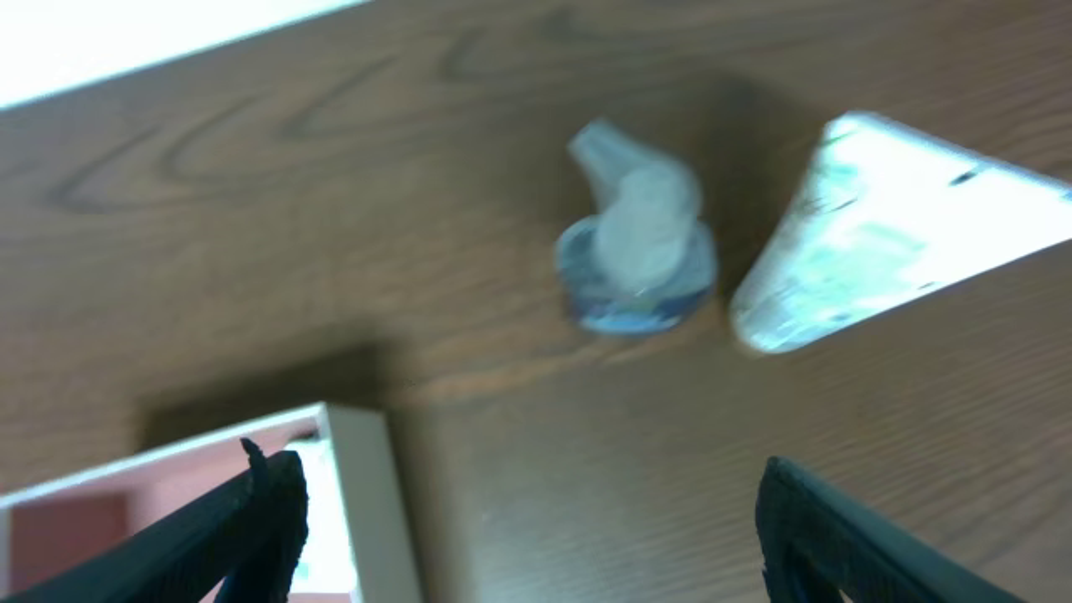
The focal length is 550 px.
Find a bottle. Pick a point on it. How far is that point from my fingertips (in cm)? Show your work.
Where the fingertips would meet: at (529, 498), depth ≈ 9.5 cm
Bottle: at (633, 253), depth ≈ 22.3 cm
Ahead = object depth - fingertip depth = 22.3 - 9.5 = 12.8 cm
Right of the fingertips ≈ 4.2 cm
Down from the fingertips ≈ -5.3 cm
Straight-line distance = √(ahead² + right² + down²) = √(12.8² + 4.2² + (-5.3)²) = 14.5 cm
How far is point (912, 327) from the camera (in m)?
0.34
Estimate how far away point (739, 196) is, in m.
0.38
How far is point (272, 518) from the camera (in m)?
0.08
